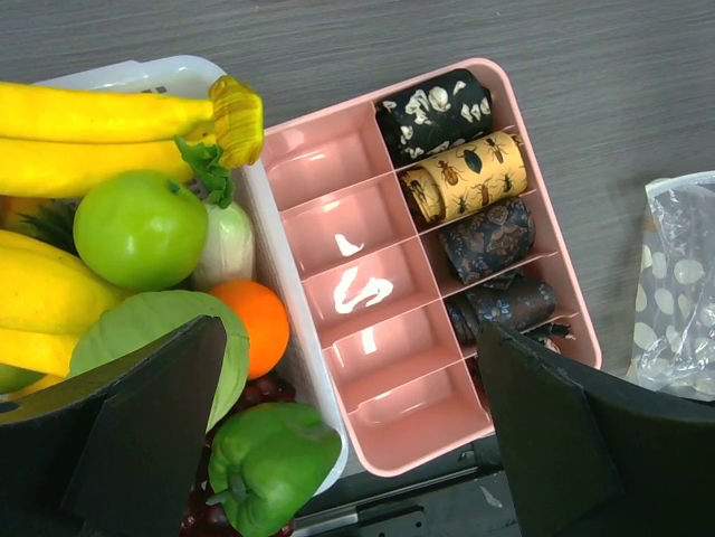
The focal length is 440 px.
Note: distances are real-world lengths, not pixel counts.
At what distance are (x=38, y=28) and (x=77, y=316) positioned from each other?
0.31 metres

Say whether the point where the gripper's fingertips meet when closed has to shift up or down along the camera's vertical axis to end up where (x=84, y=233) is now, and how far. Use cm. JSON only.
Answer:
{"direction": "up", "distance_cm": 4.1}

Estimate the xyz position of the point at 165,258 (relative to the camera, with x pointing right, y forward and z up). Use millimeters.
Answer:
(-121, 275, 8)

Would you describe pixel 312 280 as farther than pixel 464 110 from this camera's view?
Yes

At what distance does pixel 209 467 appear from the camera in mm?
289

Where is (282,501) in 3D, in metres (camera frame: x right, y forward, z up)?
(-0.046, 0.264, -0.140)

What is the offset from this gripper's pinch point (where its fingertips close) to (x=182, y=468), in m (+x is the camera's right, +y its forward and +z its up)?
(-0.043, -0.036, -0.033)

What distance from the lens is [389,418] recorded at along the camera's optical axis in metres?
0.45

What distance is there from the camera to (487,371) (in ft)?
0.45

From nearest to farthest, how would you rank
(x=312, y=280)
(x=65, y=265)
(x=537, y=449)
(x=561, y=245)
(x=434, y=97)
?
(x=537, y=449)
(x=65, y=265)
(x=434, y=97)
(x=561, y=245)
(x=312, y=280)

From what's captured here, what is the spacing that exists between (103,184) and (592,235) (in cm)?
46.5

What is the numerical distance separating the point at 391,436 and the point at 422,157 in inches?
10.25

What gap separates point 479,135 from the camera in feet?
1.25

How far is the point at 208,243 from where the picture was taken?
0.33 meters

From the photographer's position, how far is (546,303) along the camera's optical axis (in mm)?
377

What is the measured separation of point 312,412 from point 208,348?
0.21 meters

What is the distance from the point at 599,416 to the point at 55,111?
0.33 metres

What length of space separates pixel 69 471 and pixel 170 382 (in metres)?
0.04

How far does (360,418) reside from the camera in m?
0.43

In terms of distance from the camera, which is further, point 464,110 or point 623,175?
point 623,175

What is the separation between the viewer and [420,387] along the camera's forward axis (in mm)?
451

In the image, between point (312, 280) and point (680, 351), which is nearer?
point (312, 280)

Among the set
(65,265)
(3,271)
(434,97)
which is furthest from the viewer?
(434,97)

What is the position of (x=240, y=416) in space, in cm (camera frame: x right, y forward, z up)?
(-7.7, 28.6, -9.5)

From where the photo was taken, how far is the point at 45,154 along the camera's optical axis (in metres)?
0.27

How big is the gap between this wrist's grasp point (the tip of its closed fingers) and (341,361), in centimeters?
29.8

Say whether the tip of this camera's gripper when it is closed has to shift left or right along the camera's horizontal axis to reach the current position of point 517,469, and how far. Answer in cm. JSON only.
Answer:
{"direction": "right", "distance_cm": 4.4}
